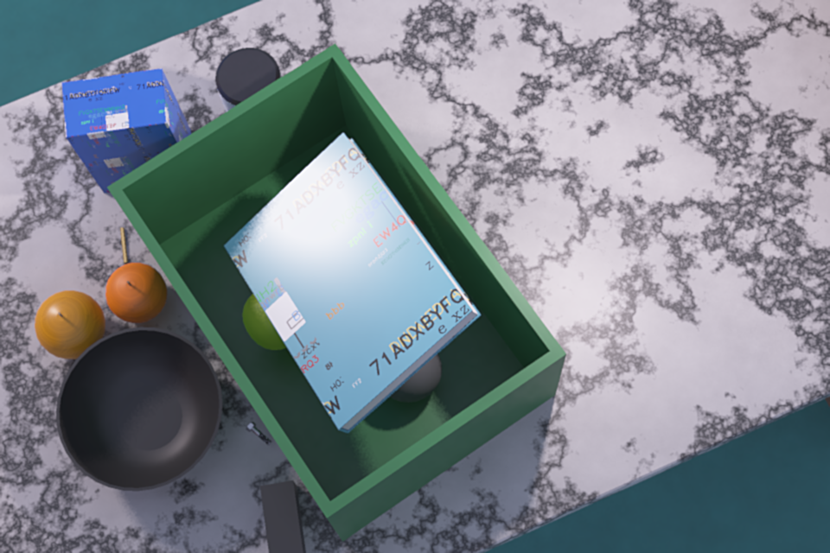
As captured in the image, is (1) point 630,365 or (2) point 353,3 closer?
(1) point 630,365

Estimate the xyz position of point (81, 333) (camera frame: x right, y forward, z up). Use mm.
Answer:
(-334, 1446, -58)

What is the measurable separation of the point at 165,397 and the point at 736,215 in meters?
0.623

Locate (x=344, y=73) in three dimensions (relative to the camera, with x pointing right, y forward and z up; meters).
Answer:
(-0.068, 1.396, 0.197)

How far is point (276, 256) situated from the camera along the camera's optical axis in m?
1.389

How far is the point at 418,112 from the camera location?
1.566 m

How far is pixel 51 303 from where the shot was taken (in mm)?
1452

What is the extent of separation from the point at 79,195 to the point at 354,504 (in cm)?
49.5

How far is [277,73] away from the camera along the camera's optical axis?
1452 millimetres

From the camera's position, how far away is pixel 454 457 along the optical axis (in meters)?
1.412

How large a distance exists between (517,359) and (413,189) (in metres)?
0.205

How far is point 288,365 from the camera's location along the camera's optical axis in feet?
4.868

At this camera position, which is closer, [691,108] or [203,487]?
[203,487]

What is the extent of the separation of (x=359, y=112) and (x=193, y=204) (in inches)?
7.88

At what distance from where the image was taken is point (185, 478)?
57.30 inches

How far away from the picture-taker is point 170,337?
1.450 metres

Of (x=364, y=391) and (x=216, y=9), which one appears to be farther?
(x=216, y=9)
